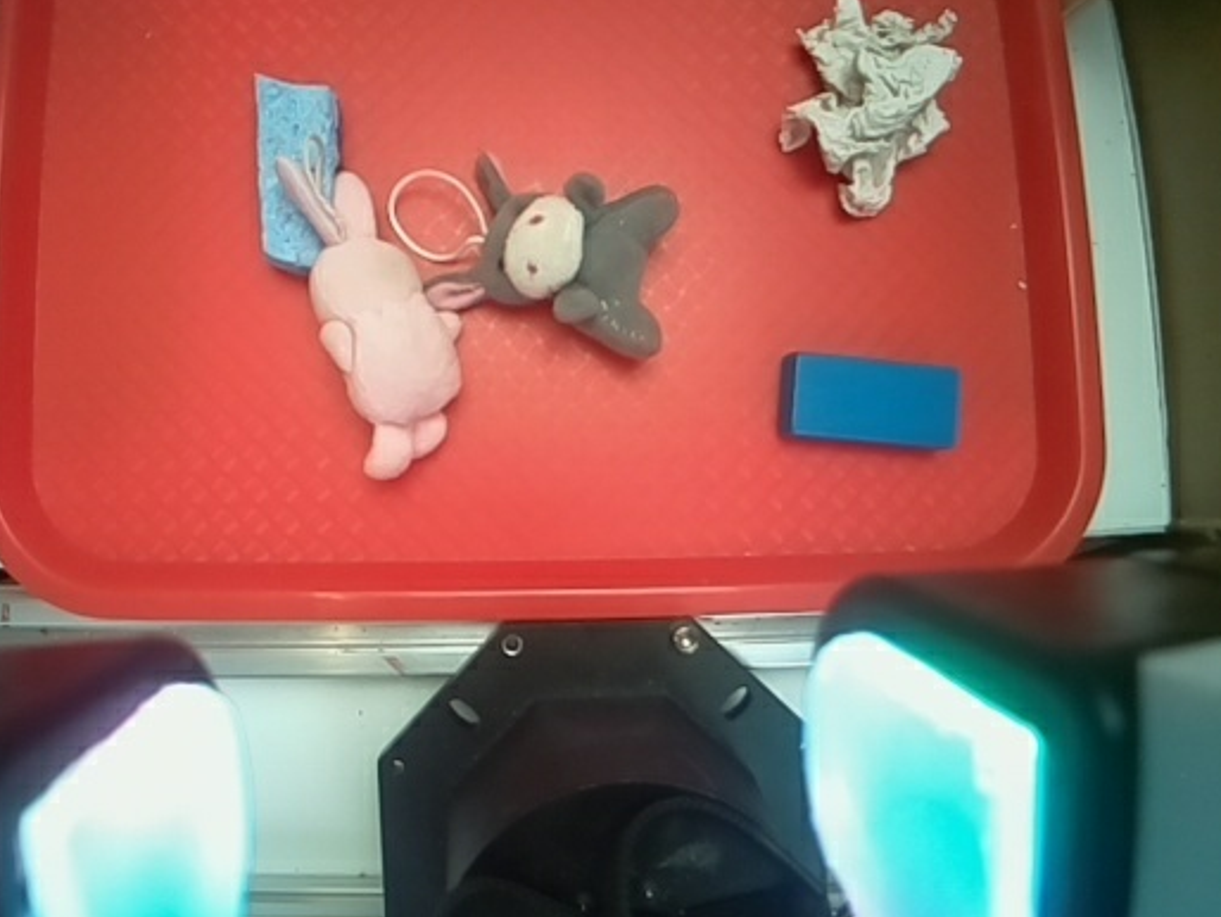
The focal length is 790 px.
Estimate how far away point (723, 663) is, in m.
0.269
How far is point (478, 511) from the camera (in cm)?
28.6
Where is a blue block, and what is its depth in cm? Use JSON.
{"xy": [868, 400], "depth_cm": 27.9}
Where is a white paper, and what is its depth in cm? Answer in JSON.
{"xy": [868, 93], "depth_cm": 26.9}
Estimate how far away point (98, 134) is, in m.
0.292
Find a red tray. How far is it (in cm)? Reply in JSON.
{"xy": [29, 431], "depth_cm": 28.3}
